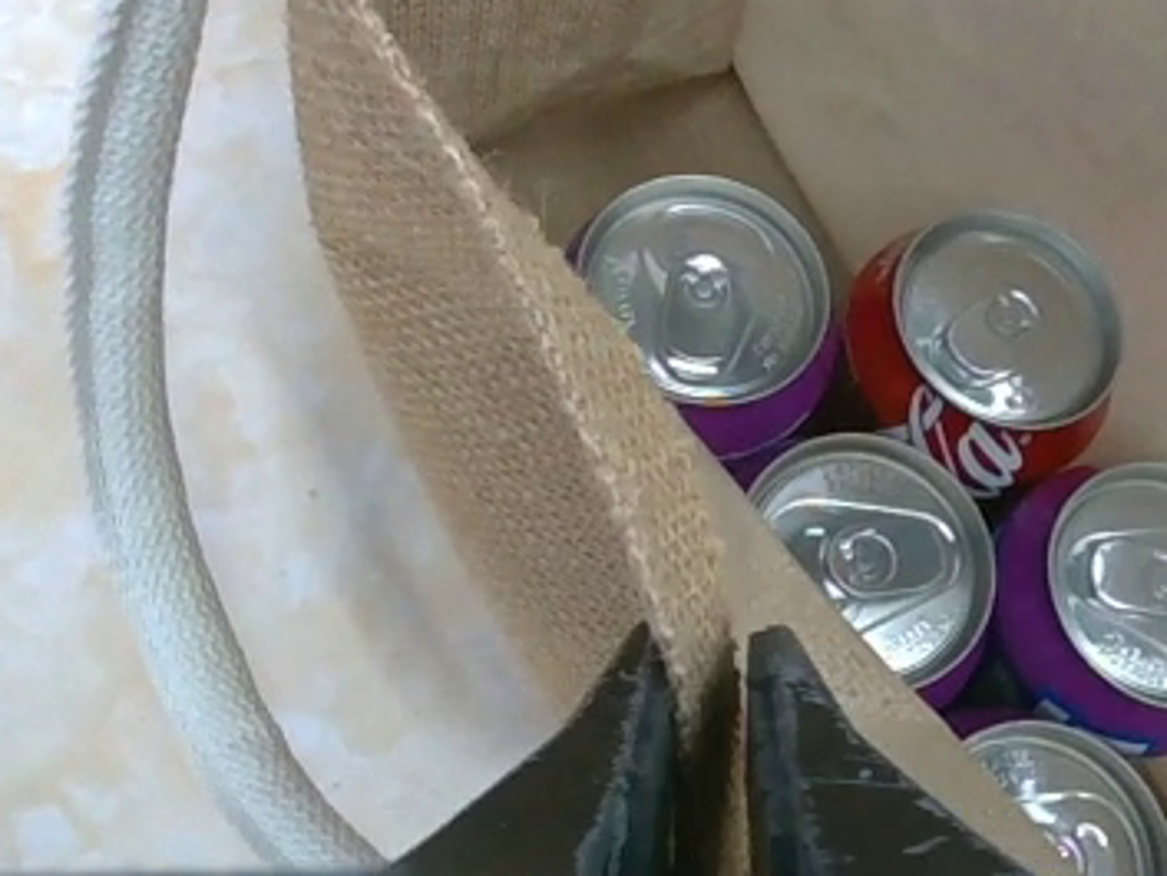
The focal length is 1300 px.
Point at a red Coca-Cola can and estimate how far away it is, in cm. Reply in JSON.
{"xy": [980, 325], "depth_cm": 27.9}
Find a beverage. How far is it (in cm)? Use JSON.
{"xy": [871, 517], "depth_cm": 25.9}
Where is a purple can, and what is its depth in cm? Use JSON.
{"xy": [1142, 590], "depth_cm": 26.5}
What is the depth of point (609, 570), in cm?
14.9
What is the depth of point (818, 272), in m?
0.275
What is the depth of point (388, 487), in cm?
36.0
